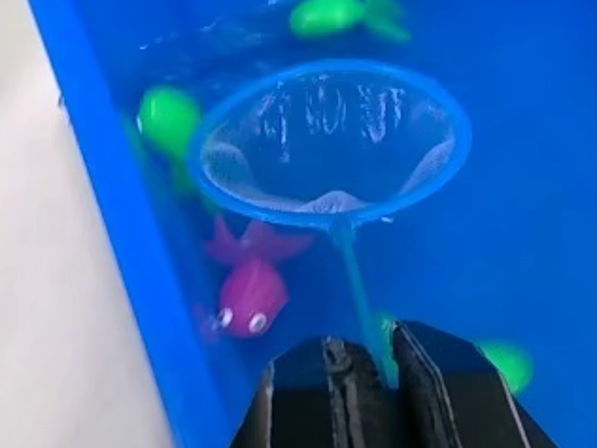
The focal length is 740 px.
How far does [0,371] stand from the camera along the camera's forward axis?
0.223 meters

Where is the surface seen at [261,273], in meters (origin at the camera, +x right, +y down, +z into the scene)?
(-0.010, 0.014, 0.198)

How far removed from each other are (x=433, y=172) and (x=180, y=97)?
91 millimetres

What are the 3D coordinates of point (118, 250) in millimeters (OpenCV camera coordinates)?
(-37, 6, 152)

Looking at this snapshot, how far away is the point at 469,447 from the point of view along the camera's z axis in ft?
0.204

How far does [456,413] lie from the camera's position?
0.066 metres

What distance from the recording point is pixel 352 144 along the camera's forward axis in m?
0.197

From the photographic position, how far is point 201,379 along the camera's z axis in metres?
0.127

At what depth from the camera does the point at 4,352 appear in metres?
0.226

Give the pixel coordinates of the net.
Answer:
[331, 138]

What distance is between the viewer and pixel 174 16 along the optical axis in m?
0.243

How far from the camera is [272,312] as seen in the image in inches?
7.56
